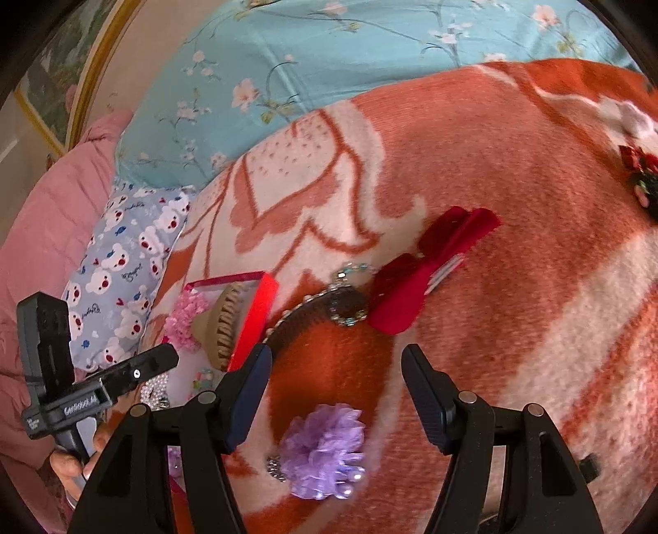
pixel (202, 328) depth (from camera) = 0.275 m
estimated depth of pixel (424, 234) = 0.214 m
pixel (402, 233) or pixel (312, 141) farther away = pixel (312, 141)
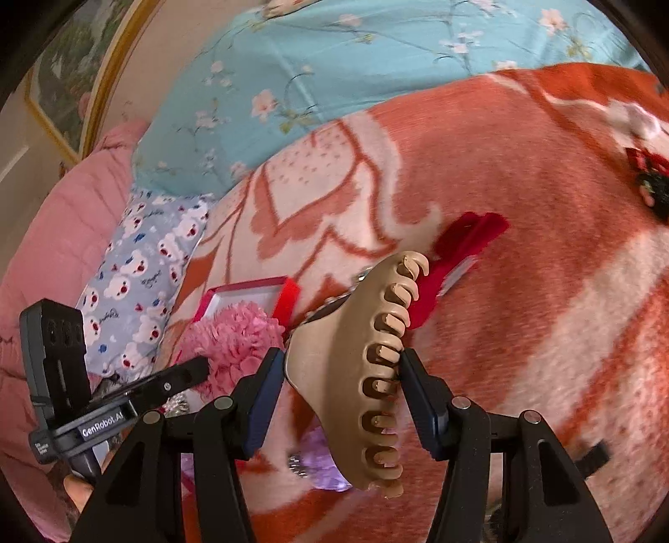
pixel (432, 221) depth (from camera) = 0.255 m
estimated depth of pixel (529, 231) = 0.169 m
pixel (129, 274) or pixel (437, 256) farther away = pixel (129, 274)
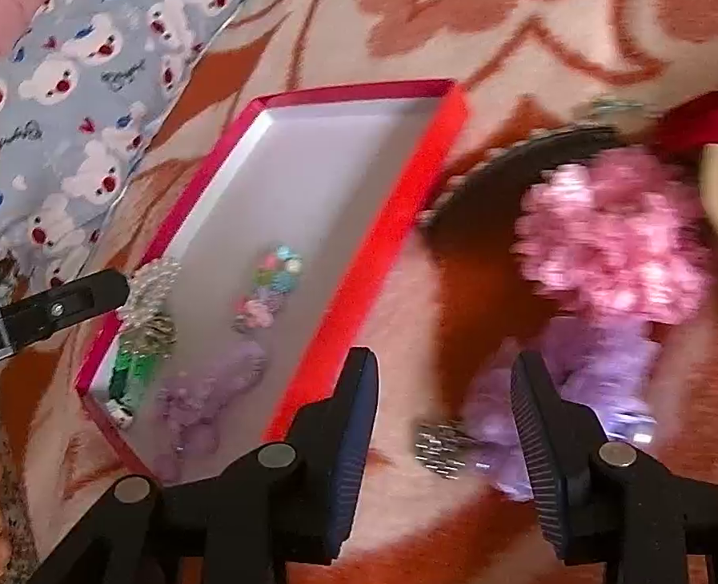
pixel (83, 241) depth (from camera) = 0.505 m
estimated depth of pixel (618, 424) = 0.148 m
pixel (212, 169) or pixel (685, 37) farther away = pixel (212, 169)
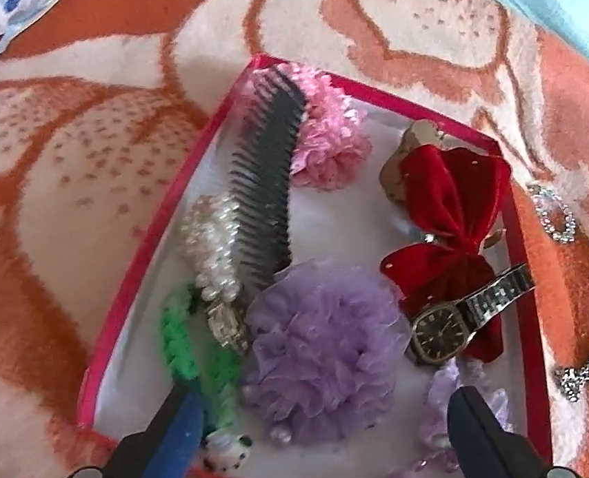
pixel (336, 321) depth (from camera) = 0.176 m
estimated depth of pixel (249, 122) = 0.226 m
pixel (81, 71) or pixel (433, 358) farther away = pixel (81, 71)
